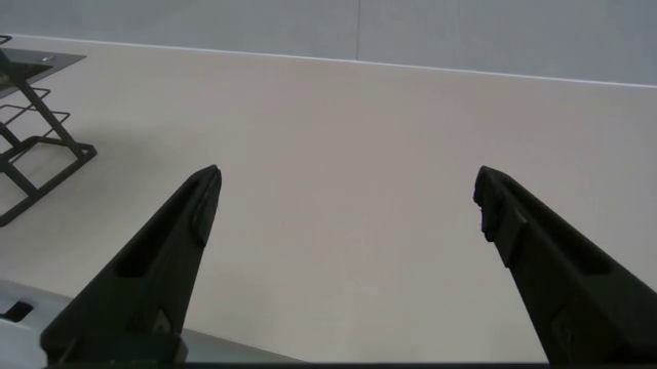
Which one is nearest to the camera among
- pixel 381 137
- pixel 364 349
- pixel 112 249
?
pixel 364 349

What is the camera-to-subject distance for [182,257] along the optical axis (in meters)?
0.089

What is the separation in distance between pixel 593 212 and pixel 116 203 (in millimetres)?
550

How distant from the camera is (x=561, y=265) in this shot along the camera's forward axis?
0.252 ft

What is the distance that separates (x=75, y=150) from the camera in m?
0.441

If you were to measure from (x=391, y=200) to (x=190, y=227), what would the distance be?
0.314 m

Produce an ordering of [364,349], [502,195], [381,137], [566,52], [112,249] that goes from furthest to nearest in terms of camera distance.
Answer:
[566,52], [381,137], [112,249], [364,349], [502,195]

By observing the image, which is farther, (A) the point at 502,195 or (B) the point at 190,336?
(B) the point at 190,336

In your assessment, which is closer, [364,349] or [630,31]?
[364,349]

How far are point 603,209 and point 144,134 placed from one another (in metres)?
0.606

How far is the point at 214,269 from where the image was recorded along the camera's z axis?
1.073 ft

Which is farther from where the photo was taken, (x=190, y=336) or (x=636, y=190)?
(x=636, y=190)

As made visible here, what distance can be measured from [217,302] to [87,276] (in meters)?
0.139

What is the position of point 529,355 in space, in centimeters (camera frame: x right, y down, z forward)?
(16.4, 13.6, 26.6)

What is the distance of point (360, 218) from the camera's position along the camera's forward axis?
1.207 ft

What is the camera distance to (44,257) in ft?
1.126

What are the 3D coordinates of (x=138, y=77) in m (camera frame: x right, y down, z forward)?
(-0.361, -0.211, 0.634)

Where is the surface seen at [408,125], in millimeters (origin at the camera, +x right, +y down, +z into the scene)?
(121, -91, 491)

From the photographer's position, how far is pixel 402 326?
284 millimetres

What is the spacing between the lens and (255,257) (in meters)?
0.336

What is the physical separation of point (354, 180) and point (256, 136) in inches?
6.52

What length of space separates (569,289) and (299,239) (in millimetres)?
291

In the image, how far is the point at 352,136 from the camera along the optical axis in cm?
47.4
